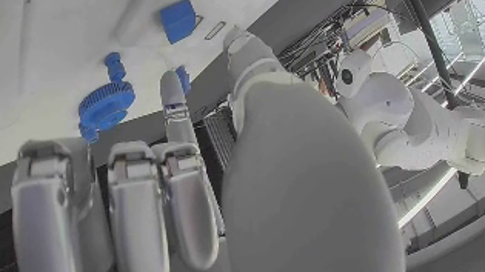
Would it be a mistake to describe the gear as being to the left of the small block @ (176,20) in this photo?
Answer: no
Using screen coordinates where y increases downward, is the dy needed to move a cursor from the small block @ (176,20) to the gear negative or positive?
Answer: positive
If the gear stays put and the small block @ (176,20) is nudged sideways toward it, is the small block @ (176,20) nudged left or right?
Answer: left
